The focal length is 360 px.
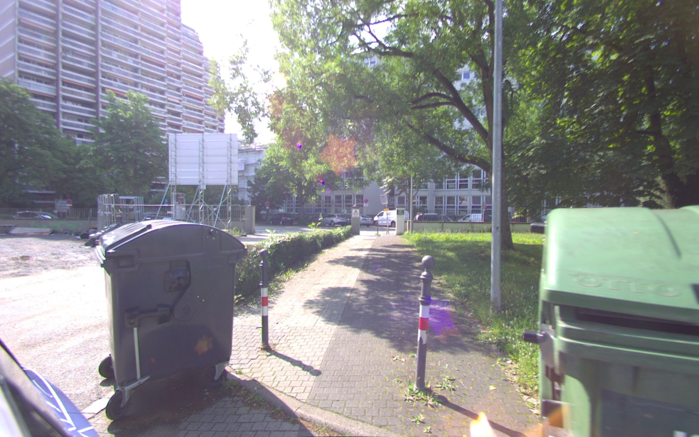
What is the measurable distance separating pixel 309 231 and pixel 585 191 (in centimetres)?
3469

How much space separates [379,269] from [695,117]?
1026 centimetres

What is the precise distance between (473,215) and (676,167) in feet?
136

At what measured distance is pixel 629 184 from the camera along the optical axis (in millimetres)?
11744

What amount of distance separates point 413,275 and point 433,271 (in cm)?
108

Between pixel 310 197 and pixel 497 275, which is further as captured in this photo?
pixel 310 197

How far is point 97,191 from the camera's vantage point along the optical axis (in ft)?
169

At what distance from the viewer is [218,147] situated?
24.9 m

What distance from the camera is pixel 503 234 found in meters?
23.4

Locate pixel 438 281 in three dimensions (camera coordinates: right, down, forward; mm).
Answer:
(2088, 1375, 8040)

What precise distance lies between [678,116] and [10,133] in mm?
42811

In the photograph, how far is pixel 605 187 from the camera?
12.5 meters

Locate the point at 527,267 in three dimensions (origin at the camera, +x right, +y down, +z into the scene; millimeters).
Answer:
(4895, 1298, 9710)

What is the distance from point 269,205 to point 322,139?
40.7m

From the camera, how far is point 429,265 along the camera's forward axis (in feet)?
36.0

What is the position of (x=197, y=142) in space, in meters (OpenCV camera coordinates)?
(-10.06, -5.03, 25.01)

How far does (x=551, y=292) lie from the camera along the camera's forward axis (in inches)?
250

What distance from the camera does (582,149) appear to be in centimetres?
1335

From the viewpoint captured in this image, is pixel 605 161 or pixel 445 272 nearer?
pixel 445 272

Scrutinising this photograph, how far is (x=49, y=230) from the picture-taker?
26.2 metres

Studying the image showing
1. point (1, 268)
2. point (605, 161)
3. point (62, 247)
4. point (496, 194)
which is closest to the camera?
point (1, 268)

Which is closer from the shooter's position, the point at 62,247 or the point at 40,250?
the point at 40,250

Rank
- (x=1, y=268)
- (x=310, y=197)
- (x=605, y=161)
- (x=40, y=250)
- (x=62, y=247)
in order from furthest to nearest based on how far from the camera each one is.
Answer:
(x=310, y=197), (x=62, y=247), (x=40, y=250), (x=605, y=161), (x=1, y=268)
